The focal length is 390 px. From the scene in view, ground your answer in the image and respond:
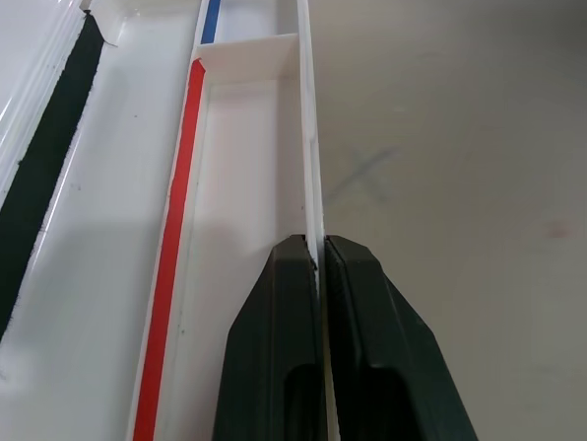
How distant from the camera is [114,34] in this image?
16.0cm

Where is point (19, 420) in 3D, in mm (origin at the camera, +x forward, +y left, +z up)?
(92, 66, -49)

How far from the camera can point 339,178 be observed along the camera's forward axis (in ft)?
0.43

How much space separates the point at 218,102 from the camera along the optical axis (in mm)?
140

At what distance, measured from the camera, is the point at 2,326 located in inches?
4.03

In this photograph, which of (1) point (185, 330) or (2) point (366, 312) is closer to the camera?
(2) point (366, 312)

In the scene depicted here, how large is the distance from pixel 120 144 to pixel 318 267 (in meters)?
0.09

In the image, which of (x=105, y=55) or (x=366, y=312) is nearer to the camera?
(x=366, y=312)

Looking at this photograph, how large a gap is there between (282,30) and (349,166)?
65 millimetres

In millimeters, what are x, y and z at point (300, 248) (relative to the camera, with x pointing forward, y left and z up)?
(85, -1, -6)

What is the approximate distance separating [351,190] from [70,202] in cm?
8.9

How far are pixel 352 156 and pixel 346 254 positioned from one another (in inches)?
2.53

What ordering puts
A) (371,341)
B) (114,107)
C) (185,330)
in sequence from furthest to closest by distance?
(114,107) → (185,330) → (371,341)

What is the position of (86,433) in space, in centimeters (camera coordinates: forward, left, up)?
(8.7, 4.8, -4.9)

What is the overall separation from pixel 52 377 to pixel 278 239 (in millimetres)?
68

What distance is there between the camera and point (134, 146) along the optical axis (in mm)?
131

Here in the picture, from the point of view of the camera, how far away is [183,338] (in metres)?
0.10

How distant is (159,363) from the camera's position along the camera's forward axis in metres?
0.09

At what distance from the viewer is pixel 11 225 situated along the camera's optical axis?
0.358 ft

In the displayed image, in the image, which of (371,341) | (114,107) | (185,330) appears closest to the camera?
(371,341)

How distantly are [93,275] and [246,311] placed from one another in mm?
63

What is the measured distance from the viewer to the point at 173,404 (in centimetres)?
8.8

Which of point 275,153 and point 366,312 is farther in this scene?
point 275,153
